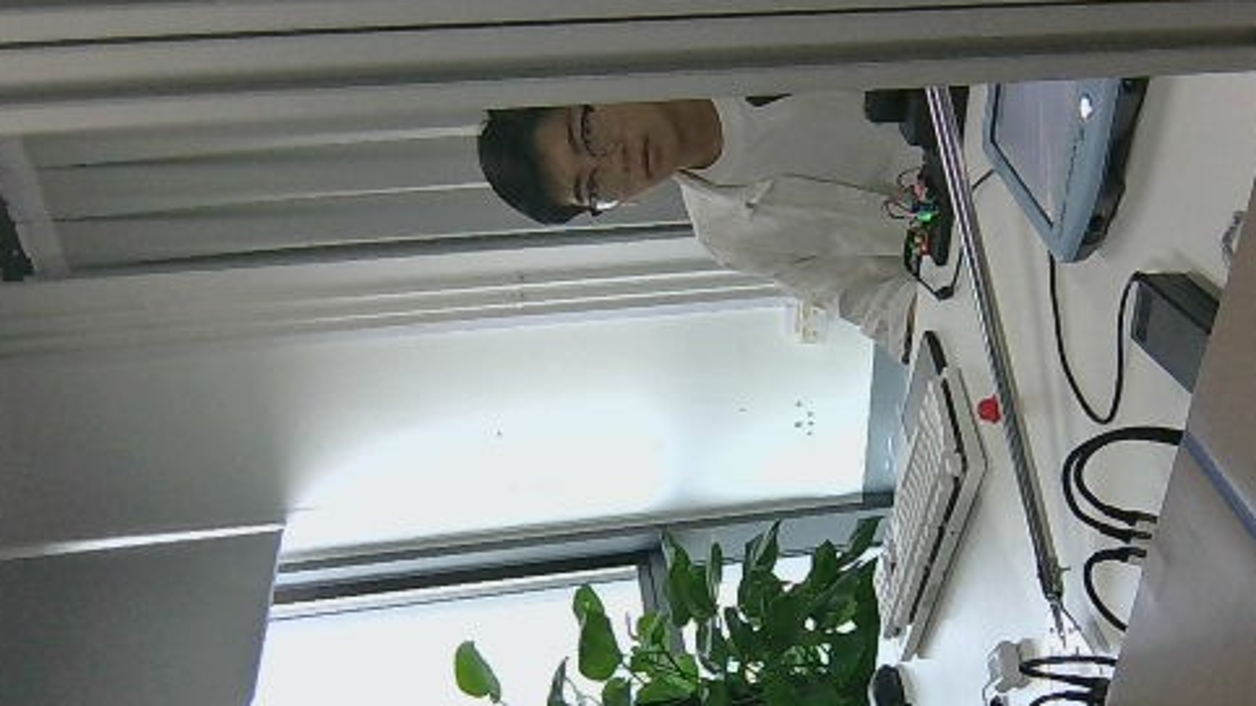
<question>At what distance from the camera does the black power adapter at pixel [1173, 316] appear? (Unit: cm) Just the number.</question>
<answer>74.2</answer>
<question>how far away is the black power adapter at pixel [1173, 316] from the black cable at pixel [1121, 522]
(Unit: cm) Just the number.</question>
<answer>16.3</answer>
